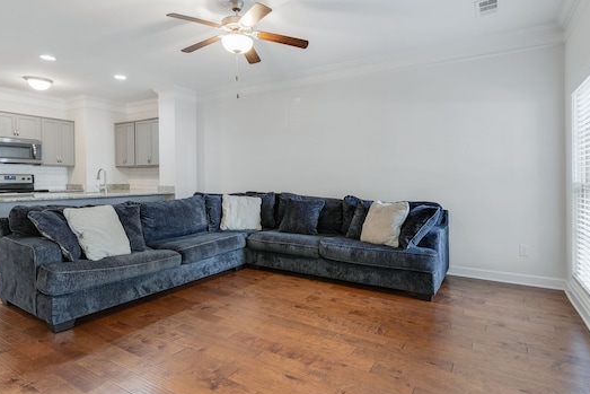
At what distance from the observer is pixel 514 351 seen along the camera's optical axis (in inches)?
96.2

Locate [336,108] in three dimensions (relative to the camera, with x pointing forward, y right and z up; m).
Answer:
(4.87, 0.56, 1.20)

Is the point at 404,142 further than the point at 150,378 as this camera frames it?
Yes

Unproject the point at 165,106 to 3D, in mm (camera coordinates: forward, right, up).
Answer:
(5748, -2158, 1494)

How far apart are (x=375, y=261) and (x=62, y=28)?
3900 millimetres

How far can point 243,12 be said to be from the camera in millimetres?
3234

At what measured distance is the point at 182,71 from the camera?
4.93 metres

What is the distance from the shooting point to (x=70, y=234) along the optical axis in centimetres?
286

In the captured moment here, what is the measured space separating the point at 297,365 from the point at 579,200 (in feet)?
9.67

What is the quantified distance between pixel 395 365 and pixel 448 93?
3190 millimetres

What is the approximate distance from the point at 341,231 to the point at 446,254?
118 cm

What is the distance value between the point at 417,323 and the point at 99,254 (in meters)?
2.67

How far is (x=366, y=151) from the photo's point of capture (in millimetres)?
4680

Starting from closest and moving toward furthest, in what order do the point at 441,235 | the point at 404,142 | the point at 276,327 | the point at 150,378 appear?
1. the point at 150,378
2. the point at 276,327
3. the point at 441,235
4. the point at 404,142

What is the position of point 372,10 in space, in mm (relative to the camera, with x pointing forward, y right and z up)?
(3269, 699, 1690)

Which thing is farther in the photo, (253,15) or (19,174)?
(19,174)

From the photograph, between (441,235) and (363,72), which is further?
(363,72)

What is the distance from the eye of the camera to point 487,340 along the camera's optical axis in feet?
8.53

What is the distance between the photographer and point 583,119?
10.5ft

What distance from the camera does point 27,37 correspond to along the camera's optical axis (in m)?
3.59

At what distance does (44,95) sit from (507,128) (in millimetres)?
7055

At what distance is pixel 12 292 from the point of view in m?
2.85

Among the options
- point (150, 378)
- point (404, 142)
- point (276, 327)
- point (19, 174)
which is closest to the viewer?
point (150, 378)
